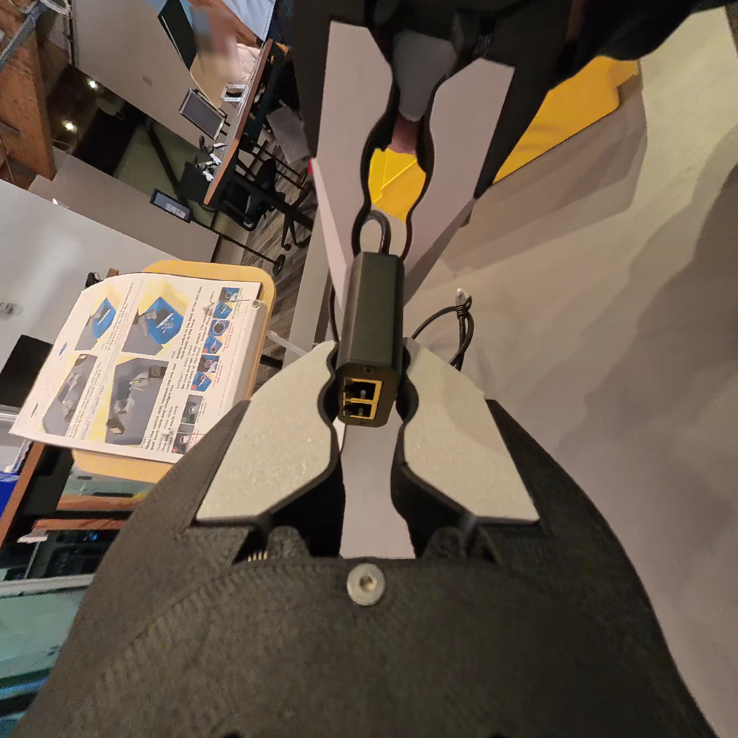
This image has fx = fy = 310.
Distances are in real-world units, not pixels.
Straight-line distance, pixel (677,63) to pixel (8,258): 525.2 cm.
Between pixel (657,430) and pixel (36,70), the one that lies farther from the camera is pixel (36,70).
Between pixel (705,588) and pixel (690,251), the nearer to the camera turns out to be pixel (705,588).
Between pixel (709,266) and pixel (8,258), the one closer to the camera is pixel (709,266).
